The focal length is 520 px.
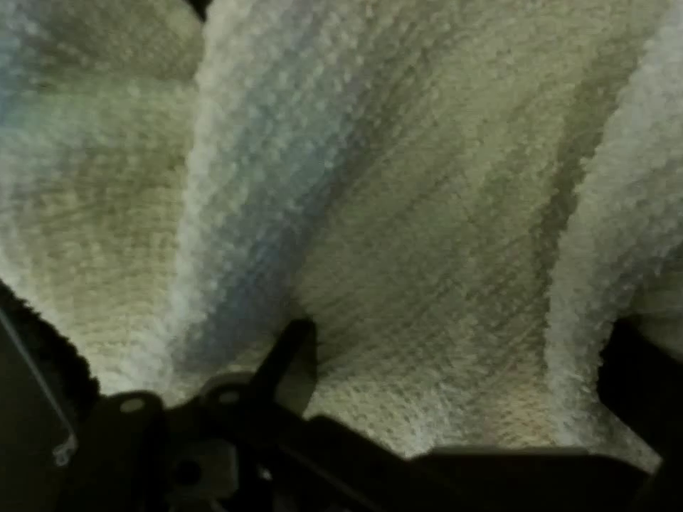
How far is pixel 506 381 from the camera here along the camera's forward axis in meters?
0.128

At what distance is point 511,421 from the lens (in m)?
0.131

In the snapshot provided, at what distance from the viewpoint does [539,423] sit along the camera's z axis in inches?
5.16

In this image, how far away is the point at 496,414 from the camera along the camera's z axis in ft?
0.427

